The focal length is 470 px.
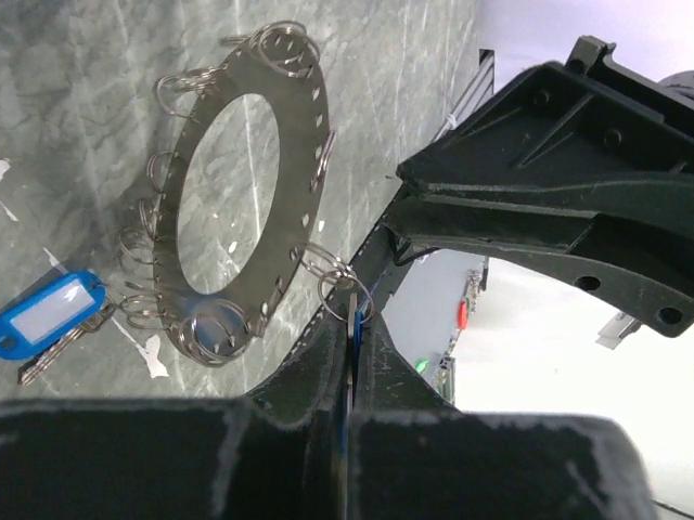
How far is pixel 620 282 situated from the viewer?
16.6cm

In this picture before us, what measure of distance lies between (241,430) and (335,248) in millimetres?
404

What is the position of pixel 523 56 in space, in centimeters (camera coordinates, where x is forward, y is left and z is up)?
(69.8, -27.0, 31.1)

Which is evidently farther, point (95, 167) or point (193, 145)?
point (193, 145)

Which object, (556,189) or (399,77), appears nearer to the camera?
(556,189)

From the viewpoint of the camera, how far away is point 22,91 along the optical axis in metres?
0.189

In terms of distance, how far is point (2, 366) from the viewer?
0.209 metres

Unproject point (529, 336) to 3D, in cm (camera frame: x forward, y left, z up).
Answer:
(150.4, -60.4, -25.3)

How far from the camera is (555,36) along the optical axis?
0.648 meters

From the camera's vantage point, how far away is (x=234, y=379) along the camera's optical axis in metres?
0.355

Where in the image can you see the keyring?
(303, 163)

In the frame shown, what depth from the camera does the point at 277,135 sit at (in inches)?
12.77

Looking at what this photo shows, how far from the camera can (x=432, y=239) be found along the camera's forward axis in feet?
0.507

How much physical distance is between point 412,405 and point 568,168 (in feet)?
0.371

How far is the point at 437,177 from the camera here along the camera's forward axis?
0.463 ft

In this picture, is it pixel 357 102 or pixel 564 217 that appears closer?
pixel 564 217

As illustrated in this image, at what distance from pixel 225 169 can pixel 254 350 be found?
0.146 metres

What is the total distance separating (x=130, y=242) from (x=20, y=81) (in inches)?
3.39
